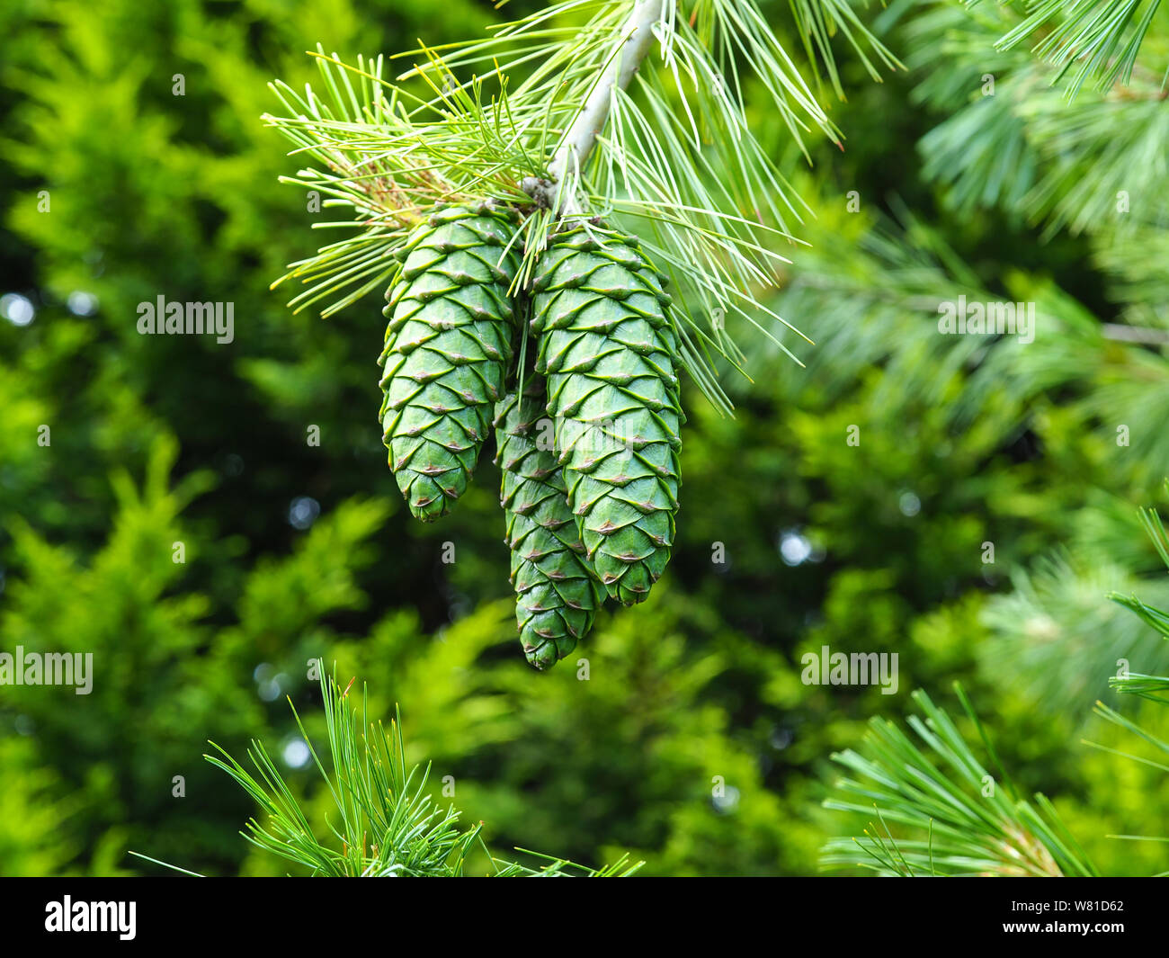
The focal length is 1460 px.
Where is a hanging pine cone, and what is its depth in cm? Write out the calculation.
Location: (612, 401)
Edges: (581, 229), (638, 602)
Size in the image = sqrt((638 - 581)^2 + (602 - 229)^2) = 377 px
Physical size ≈ 13.7 cm
Distance from the camera = focal length * physical size / size in the image = 1460 * 13.7 / 377 = 53.1 cm
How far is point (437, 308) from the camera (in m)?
0.542
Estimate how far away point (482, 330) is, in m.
0.546
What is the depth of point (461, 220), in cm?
56.8
